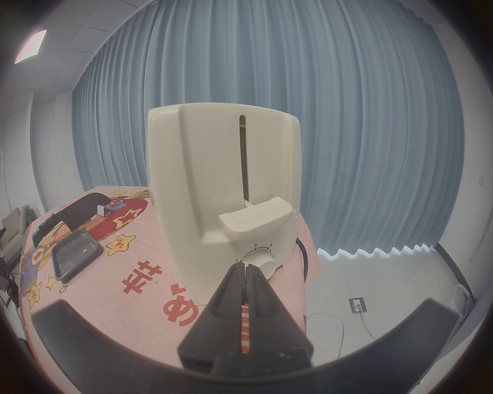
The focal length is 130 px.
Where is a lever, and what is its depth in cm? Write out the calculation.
Pixel: (257, 217)
Opposite edges: (253, 204), (263, 236)
Size in pixels = √((263 - 253)² + (236 - 204)²) = 34 px
True size ≈ 2.4 cm
Depth = focal length · true size / size in pixels = 130 · 2.4 / 34 = 9.2 cm
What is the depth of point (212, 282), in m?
0.10
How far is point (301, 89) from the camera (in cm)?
61.3
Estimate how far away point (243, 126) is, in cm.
8.3
